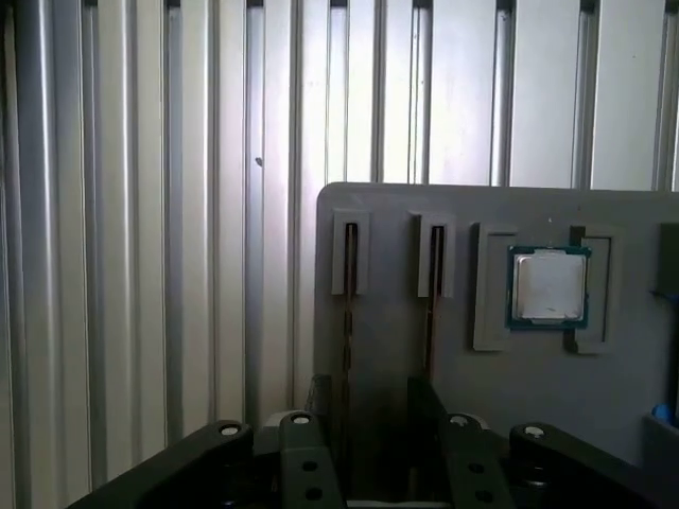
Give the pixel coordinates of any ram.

(349,319)

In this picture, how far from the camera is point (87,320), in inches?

8.2 in

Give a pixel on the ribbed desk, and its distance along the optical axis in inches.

(158,211), 8.1 in

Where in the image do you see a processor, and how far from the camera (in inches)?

(549,286), 7.3 in

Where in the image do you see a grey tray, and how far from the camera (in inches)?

(403,211), 7.6 in

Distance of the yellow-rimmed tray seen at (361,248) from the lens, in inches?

yellow-rimmed tray not visible

